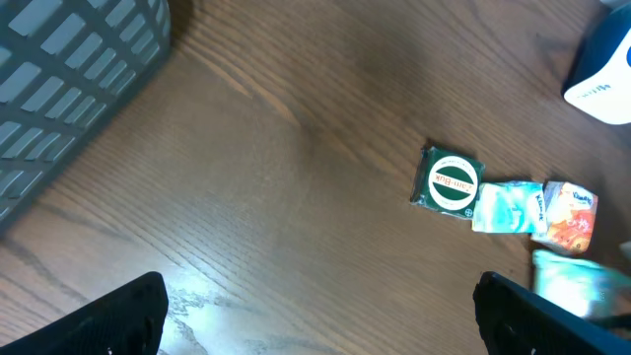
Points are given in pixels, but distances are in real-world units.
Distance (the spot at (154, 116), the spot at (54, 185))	111 millimetres.
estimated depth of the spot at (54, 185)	298 millimetres.
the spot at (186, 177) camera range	317 millimetres.
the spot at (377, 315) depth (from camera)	334 millimetres.
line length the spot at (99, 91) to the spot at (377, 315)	327 millimetres.
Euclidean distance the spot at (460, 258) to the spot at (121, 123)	381 millimetres.
